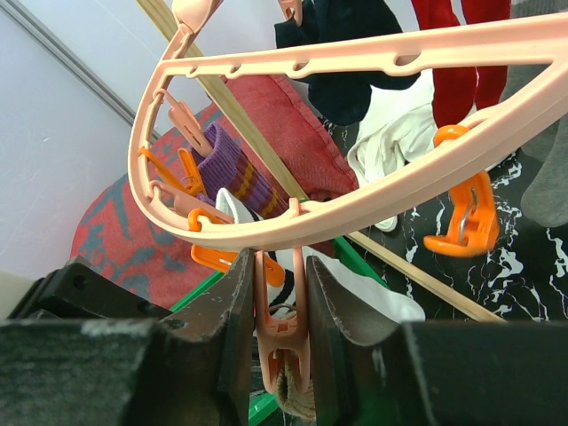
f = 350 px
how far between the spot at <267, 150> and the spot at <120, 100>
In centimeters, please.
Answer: About 61.9 cm.
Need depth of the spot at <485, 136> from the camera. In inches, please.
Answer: About 3.7 in.
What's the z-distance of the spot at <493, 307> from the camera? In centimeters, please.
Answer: About 42.3 cm.
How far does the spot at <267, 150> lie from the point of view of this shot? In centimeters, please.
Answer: About 53.6 cm.
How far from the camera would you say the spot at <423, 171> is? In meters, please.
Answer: About 0.103 m.
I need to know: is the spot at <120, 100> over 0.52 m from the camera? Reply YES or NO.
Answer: YES.
